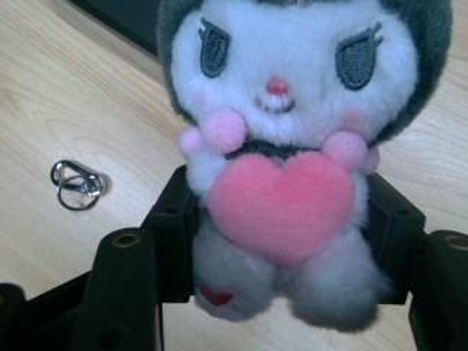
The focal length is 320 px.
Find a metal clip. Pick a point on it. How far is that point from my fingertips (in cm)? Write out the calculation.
Where the fingertips would meet: pixel (271, 193), depth ≈ 11.2 cm
Metal clip: pixel (87, 183), depth ≈ 25.6 cm
Forward = object depth − fingertip depth = 25.6 − 11.2 = 14.4 cm
Right of the fingertips ≈ -13.8 cm
Down from the fingertips ≈ 0.0 cm
Straight-line distance = √(forward² + right² + down²) = √(14.4² + (-13.8)² + 0.0²) = 19.9 cm
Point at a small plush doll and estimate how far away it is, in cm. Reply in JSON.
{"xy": [302, 76], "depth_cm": 6.7}
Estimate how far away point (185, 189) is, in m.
0.087
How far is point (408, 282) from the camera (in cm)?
7.6
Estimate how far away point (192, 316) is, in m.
0.252
